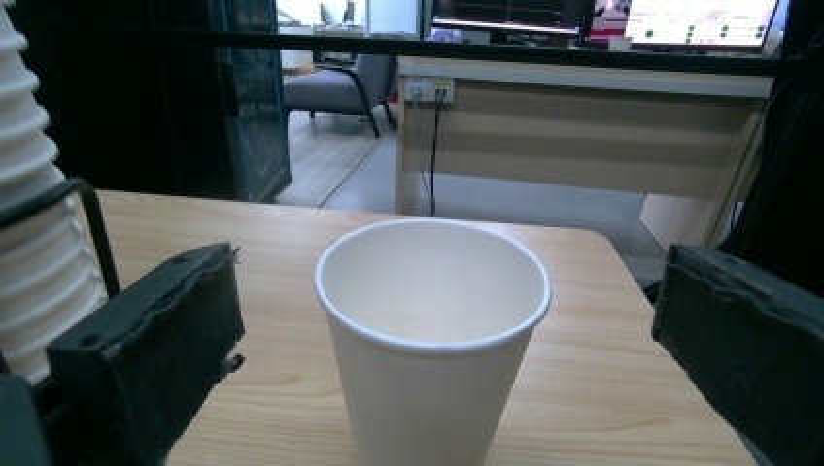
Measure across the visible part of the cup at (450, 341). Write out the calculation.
Real size ~ 6.7 cm
Edge pixels: (333, 341), (527, 341)
Size in pixels = 527 - 333 = 194 px
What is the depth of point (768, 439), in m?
0.07
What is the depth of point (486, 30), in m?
1.69
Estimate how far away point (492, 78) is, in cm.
144.2
